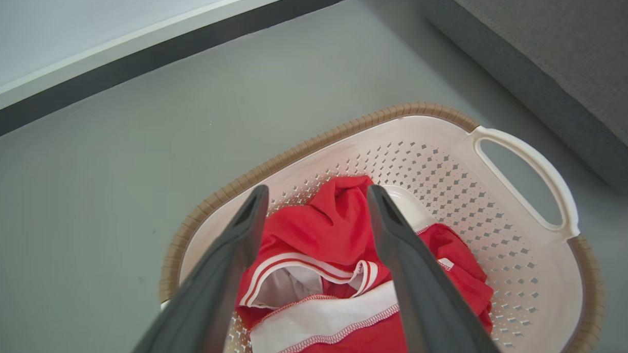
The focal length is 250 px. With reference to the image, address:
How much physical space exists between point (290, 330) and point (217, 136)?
0.31 meters

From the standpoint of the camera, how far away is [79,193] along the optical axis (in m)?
0.35

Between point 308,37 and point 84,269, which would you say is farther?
point 308,37

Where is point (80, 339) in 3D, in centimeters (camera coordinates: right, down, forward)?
(-28.5, 19.9, 27.7)

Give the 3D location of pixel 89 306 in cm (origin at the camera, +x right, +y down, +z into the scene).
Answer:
(-28.2, 16.3, 29.3)

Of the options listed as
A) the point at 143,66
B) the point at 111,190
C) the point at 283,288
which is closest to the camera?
the point at 283,288

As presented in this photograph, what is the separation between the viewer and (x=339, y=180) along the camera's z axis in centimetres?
28.3

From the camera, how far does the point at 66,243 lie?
1.051ft

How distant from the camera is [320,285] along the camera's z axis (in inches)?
9.74

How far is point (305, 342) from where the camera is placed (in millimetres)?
194

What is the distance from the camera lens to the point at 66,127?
391 mm

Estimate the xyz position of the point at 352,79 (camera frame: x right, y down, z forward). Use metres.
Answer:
(0.072, -0.177, 0.453)

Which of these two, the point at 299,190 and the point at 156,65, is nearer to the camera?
the point at 299,190

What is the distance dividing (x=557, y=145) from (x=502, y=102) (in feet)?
0.38

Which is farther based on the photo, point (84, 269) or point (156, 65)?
point (156, 65)

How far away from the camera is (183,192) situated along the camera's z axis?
14.07 inches

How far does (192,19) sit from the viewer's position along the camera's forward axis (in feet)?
1.35

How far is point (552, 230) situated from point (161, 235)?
432 millimetres

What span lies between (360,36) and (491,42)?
0.765ft

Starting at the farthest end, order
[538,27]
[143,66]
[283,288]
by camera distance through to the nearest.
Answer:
[143,66] > [538,27] > [283,288]

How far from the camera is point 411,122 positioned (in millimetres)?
259

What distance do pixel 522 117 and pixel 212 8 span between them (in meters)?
0.56

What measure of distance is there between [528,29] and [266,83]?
388mm
